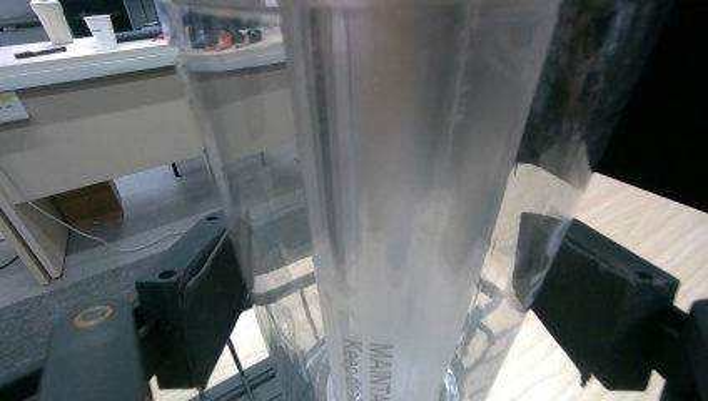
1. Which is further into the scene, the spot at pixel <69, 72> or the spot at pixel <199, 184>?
the spot at pixel <199, 184>
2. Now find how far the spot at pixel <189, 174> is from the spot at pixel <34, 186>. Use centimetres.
approx. 81.7 centimetres
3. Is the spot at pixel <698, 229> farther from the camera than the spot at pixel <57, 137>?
no
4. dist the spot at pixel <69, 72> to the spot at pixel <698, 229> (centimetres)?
approx. 151.1 centimetres
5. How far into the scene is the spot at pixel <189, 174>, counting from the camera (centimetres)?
approx. 200.8 centimetres
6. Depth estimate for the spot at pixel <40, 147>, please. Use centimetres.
approx. 117.0 centimetres
